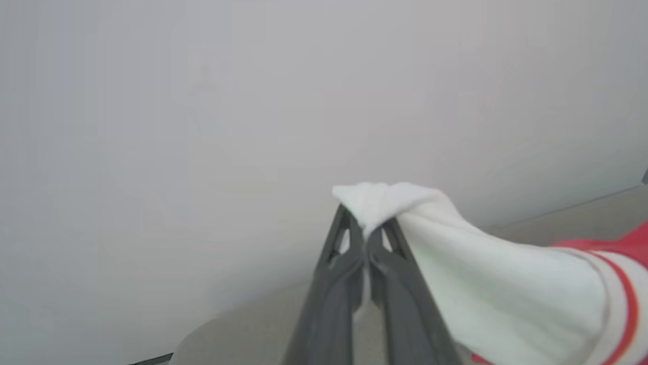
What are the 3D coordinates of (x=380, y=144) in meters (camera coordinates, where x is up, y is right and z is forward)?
(0.058, 0.086, 0.525)

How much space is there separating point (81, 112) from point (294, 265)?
1.426 ft

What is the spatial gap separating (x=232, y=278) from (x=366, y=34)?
0.536m

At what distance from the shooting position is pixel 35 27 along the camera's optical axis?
38.5 centimetres

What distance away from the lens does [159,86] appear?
44.0 centimetres

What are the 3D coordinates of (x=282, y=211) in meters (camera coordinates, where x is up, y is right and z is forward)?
(-0.049, -0.069, 0.608)

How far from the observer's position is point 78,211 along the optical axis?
0.568 m

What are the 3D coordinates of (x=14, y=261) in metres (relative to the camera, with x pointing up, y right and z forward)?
(-0.114, -0.447, 0.545)

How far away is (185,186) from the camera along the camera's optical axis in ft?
1.826

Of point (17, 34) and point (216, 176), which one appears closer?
point (17, 34)

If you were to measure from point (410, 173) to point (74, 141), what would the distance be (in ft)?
1.582

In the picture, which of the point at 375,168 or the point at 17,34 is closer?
the point at 17,34

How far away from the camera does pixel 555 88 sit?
47.4 cm

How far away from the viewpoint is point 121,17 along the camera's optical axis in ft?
1.255

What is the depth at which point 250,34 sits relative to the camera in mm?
402

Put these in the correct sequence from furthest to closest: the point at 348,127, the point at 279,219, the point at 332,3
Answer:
1. the point at 279,219
2. the point at 348,127
3. the point at 332,3

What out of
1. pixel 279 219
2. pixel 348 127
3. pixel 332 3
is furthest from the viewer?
pixel 279 219

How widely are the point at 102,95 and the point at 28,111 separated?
0.319 feet

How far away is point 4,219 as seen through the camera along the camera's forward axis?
1.713ft

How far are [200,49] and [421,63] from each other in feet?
0.895

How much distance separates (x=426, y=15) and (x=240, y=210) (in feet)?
1.364

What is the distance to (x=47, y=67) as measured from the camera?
416mm
